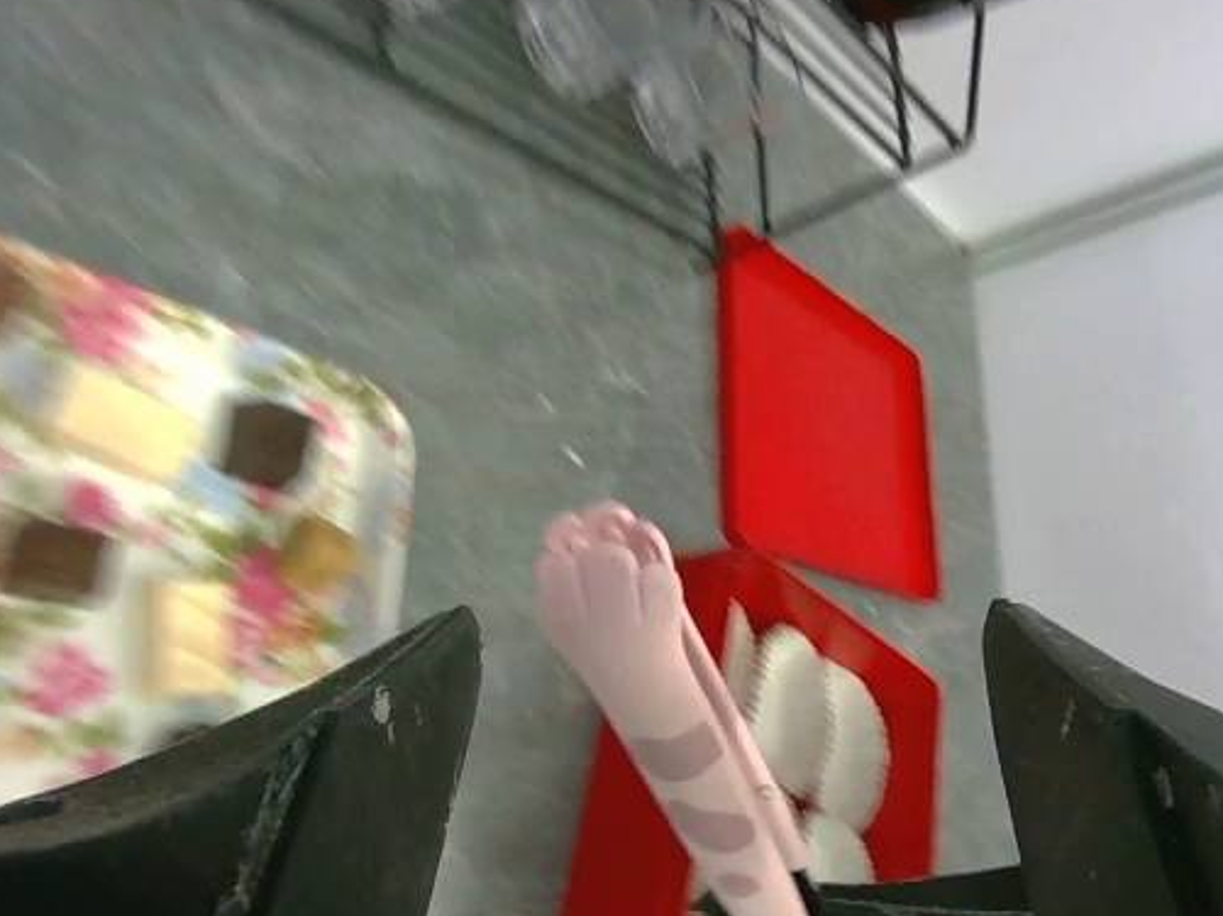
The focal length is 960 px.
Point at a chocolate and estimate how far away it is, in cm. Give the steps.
Position in the image: (269, 436)
Endpoints: (255, 485), (277, 405)
Span in pixels = √((277 − 255)² + (485 − 405)²) = 83 px
True span ≈ 2.7 cm
Depth = focal length × true span / span in pixels = 960 × 2.7 / 83 = 31.2 cm
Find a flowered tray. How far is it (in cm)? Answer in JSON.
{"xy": [57, 699], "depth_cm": 25.8}
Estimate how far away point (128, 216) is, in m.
0.30
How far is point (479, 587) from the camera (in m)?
0.38
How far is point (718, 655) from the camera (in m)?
0.40
